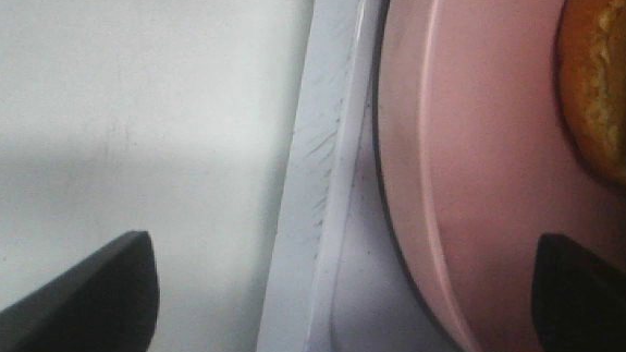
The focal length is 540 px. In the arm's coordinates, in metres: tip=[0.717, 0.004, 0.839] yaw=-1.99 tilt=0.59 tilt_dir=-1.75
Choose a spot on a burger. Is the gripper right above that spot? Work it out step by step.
Burger: pixel (618, 74)
Spot straight below the gripper: (207, 170)
Gap right in the picture ≈ 0.115 m
Gap up in the picture ≈ 0.035 m
Picture right, in the arm's axes = (cos(yaw), sin(yaw)) = (cos(-1.99), sin(-1.99)) = (-0.407, -0.913)
Picture up, in the arm's axes = (-sin(yaw), cos(yaw)) = (0.913, -0.407)
Move = gap right × picture right + gap up × picture up = 0.115 × (-0.407, -0.913) + 0.035 × (0.913, -0.407) = (-0.015, -0.119) m
Target = tip + move = (0.717, 0.004) + (-0.015, -0.119) = (0.702, -0.115) m
Length of the move = √((-0.015)² + (-0.119)²) = 0.120 m
Lined up (within 0.02 m)? 0.120 ≥ 0.02, so no
